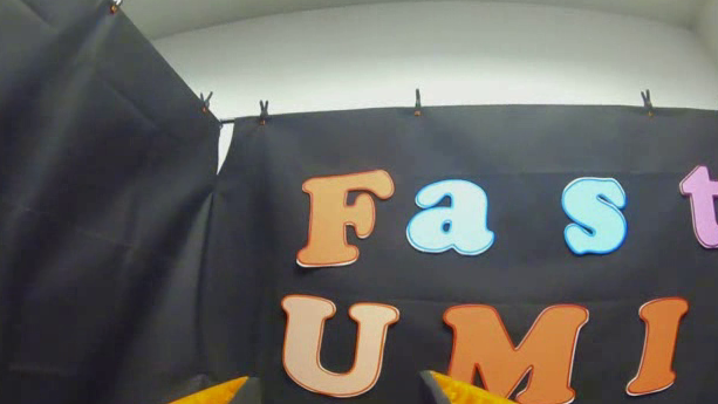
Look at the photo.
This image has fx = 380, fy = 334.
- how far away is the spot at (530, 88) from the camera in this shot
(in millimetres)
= 2293
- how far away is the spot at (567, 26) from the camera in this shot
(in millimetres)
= 2415
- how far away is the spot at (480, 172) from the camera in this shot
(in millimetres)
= 1025
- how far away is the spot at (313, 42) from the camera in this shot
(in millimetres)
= 2476
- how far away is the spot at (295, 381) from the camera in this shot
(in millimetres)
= 902
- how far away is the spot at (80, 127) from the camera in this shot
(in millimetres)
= 671
